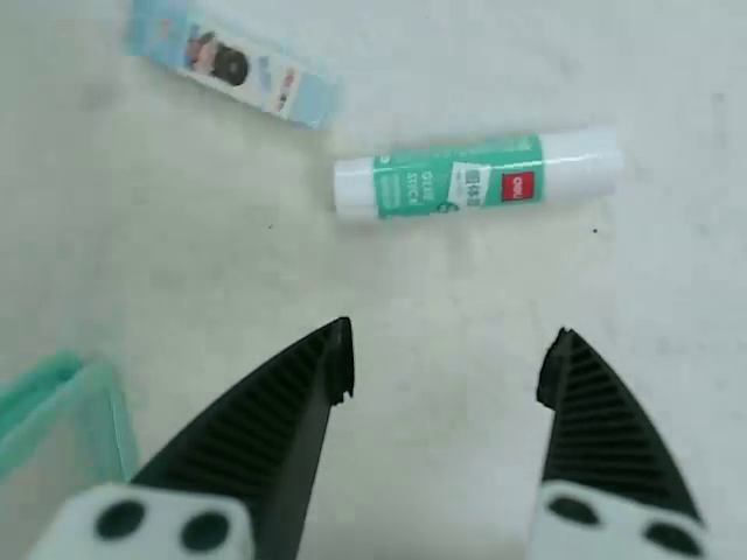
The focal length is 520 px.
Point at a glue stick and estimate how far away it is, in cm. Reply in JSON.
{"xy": [535, 168], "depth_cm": 16.1}
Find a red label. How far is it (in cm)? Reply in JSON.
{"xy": [517, 183], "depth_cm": 16.3}
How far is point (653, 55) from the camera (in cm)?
15.8
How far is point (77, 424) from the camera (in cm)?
21.7
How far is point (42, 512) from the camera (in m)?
0.23
